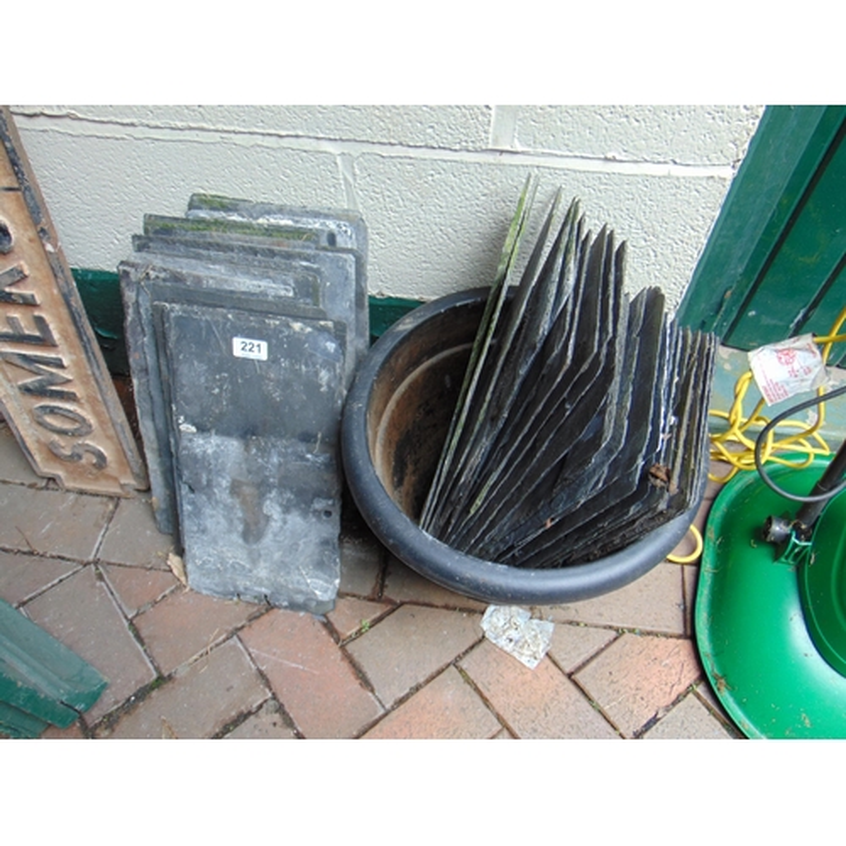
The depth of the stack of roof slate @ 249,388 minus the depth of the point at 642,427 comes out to 0.6 feet.
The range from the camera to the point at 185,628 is 4.5 feet.
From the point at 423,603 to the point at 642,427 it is 1.6 feet.
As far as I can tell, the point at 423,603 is 4.6 feet from the camera.
